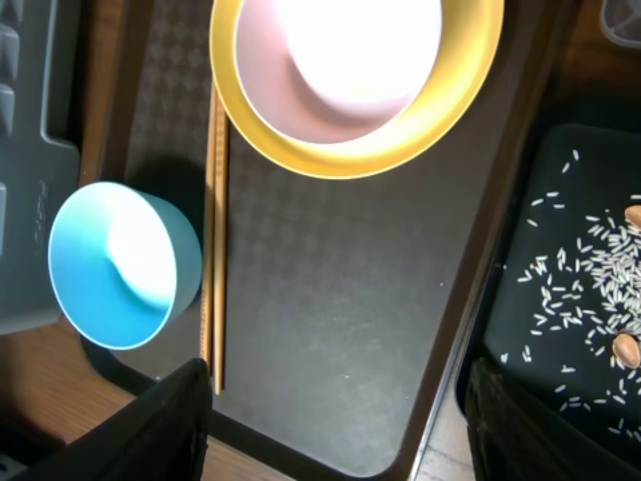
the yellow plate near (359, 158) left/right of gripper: right
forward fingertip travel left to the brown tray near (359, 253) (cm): 18.8
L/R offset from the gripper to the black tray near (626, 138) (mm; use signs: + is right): 158
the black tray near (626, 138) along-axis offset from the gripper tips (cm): 16.4
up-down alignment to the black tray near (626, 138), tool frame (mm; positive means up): 24
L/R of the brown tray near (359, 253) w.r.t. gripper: right
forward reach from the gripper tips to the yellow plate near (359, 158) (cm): 19.3
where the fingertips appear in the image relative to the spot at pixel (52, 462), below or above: above
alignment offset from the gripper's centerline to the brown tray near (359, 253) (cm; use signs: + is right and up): (1.6, -5.8)
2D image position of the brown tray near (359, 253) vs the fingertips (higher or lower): higher
